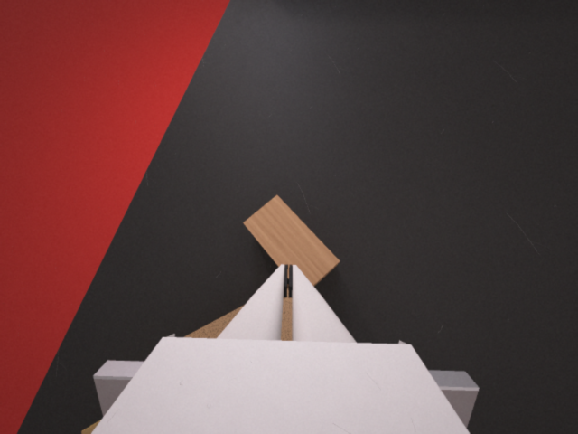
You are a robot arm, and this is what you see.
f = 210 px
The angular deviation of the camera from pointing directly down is 21°.
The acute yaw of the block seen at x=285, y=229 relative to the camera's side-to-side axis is 50°.
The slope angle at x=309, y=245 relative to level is 0°.
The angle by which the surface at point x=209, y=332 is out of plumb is 90°.
